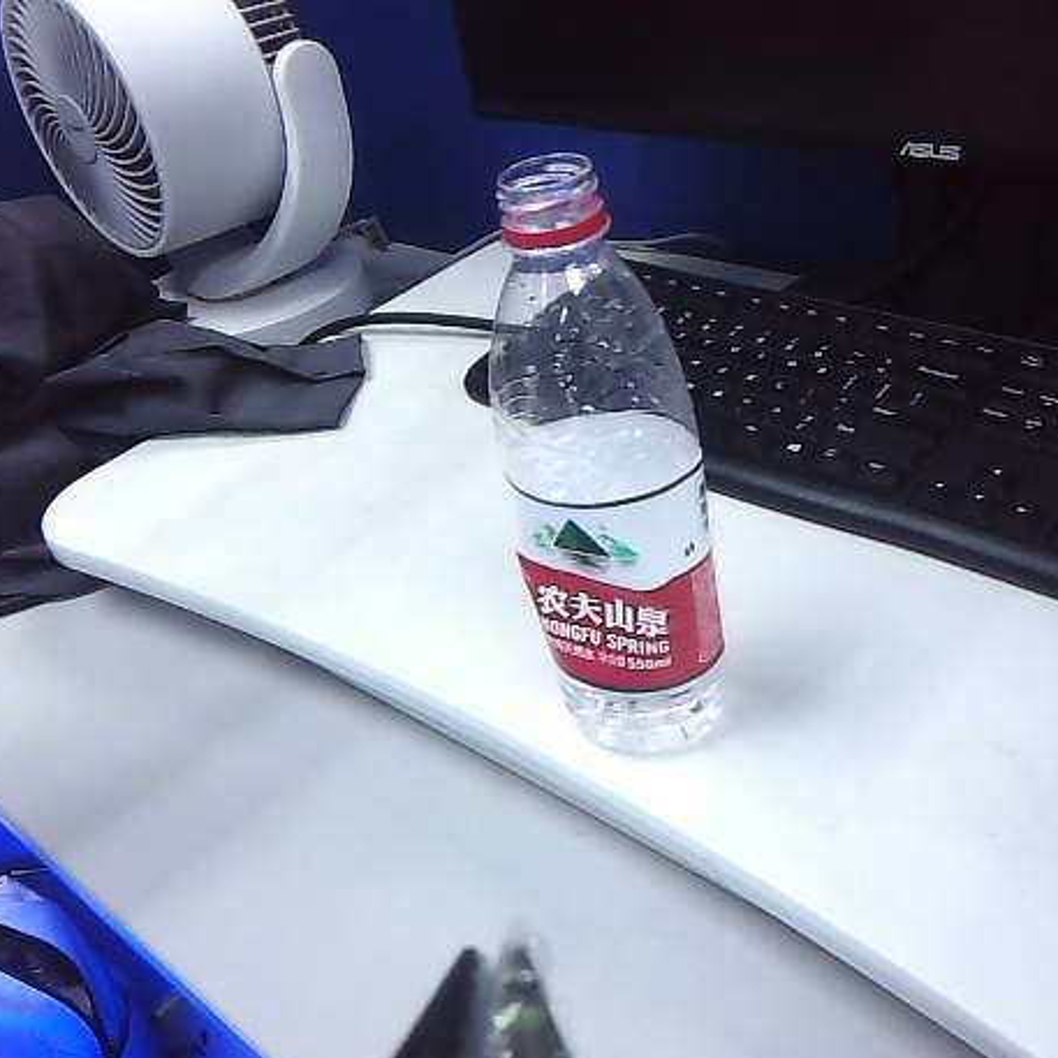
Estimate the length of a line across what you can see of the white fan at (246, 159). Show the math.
Physical size ~ 22.3 cm
Edges: (58, 179), (350, 149)
Apparent size = sqrt((350 - 58)**2 + (179 - 149)**2) = 294 px
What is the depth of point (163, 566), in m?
0.567
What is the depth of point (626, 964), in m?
0.391
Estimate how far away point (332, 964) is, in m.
0.411
